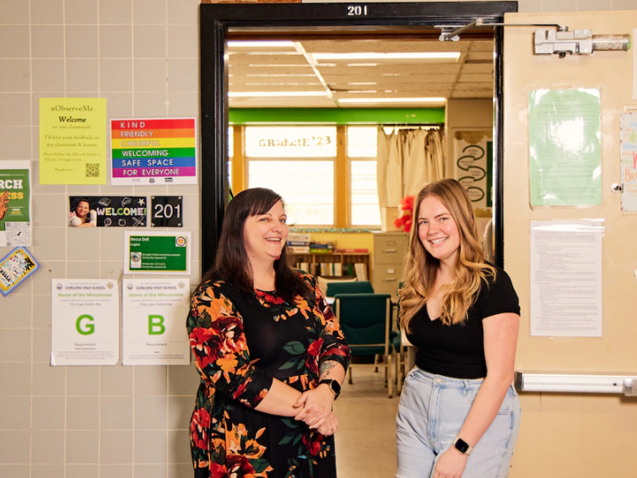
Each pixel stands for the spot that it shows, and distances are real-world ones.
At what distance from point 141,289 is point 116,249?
177 mm

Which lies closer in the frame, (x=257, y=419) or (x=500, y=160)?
(x=257, y=419)

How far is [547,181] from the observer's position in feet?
6.90

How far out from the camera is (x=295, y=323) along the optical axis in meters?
1.90

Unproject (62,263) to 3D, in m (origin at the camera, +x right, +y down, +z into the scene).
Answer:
(-0.96, 0.09, 2.39)

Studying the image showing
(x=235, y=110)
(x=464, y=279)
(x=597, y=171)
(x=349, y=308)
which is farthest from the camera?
(x=235, y=110)

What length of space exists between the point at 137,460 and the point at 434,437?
1230mm

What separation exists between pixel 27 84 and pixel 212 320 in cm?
130

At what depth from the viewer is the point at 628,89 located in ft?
6.71

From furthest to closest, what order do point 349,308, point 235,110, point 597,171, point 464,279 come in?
1. point 235,110
2. point 349,308
3. point 597,171
4. point 464,279

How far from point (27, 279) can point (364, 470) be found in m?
2.41

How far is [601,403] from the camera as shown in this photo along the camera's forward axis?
2105mm

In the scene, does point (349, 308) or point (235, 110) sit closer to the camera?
point (349, 308)

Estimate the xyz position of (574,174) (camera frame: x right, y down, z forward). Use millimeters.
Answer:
(913, -229, 2085)

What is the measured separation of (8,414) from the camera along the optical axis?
2426 millimetres

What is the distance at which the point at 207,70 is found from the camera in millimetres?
2272

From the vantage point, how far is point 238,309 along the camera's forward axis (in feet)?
6.03

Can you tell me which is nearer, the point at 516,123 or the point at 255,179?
the point at 516,123

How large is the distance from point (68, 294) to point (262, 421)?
3.34ft

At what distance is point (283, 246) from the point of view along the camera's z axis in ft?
6.50

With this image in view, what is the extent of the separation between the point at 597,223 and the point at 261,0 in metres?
1.48

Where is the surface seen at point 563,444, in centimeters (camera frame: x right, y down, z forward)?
(87, 73, 212)

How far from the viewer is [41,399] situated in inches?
95.0
